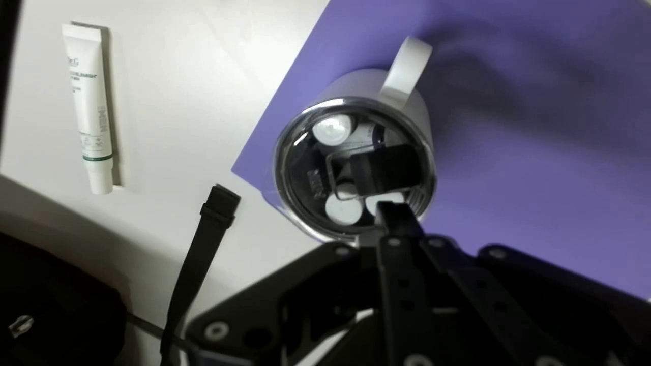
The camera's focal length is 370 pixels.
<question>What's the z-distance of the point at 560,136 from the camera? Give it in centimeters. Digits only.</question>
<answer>25.8</answer>
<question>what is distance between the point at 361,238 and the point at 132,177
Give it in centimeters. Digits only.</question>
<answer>25.1</answer>
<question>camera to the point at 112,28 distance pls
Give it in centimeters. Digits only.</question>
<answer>29.2</answer>
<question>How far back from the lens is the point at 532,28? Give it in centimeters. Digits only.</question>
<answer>23.5</answer>
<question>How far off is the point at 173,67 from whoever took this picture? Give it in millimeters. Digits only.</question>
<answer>296</answer>
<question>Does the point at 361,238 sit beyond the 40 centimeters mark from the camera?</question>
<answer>No.</answer>
